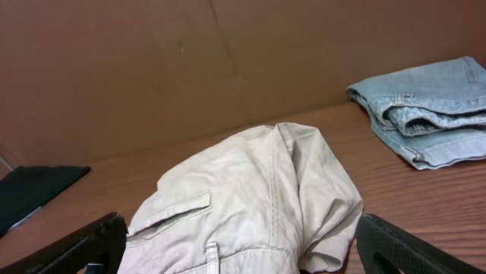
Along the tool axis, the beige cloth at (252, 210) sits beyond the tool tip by 118 millimeters.
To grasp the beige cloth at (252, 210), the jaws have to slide right.
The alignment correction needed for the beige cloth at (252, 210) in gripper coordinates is 11 millimeters right and 95 millimeters down.
